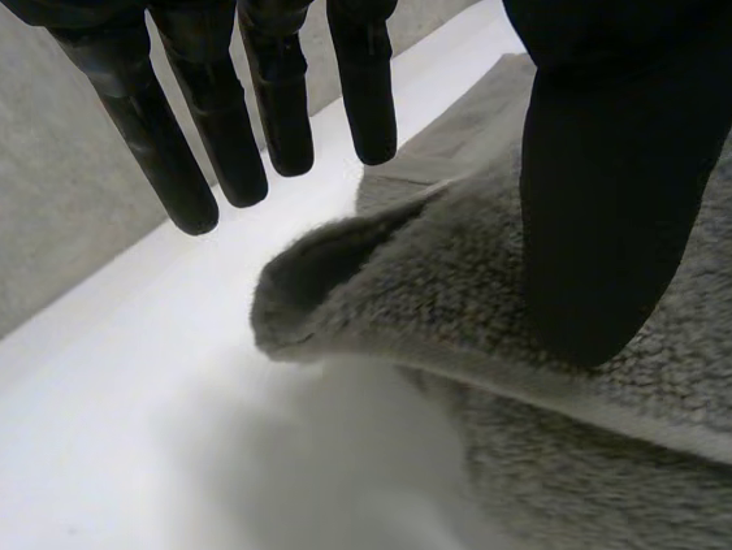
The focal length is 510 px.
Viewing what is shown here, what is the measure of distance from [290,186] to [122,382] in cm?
24.2

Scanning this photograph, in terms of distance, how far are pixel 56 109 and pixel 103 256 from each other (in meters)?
0.154

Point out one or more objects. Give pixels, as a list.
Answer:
- towel [467,310]

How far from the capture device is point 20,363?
1.398 feet

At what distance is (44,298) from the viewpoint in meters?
0.522

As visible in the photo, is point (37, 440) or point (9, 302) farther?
point (9, 302)

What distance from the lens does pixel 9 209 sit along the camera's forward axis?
49.7 cm

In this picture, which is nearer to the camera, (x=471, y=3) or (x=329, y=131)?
(x=329, y=131)

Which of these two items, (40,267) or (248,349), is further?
(40,267)

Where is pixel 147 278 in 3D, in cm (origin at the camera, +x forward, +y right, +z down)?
(45.3, -19.5, 0.4)

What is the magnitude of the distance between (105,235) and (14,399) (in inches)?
9.06

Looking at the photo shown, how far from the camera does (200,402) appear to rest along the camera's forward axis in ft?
0.878

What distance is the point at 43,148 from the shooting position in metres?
0.510

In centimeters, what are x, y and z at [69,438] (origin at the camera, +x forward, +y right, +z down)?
(29.5, -17.4, 9.6)

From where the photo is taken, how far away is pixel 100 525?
226 millimetres

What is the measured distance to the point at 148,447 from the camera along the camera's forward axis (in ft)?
0.838

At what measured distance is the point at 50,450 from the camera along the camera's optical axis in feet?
0.965

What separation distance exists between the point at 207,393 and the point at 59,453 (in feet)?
0.328
